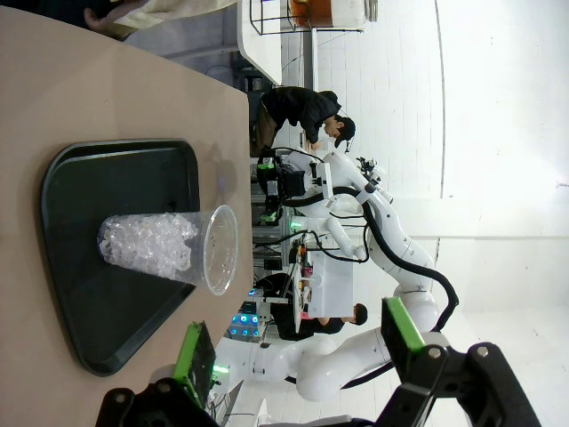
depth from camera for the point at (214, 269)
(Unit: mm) 335 mm
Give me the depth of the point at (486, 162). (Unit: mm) 3690 mm
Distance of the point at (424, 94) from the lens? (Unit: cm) 358.3 cm
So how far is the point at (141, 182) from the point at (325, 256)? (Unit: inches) 95.7 in
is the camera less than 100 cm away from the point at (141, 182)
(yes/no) yes
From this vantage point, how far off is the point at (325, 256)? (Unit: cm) 276.8 cm
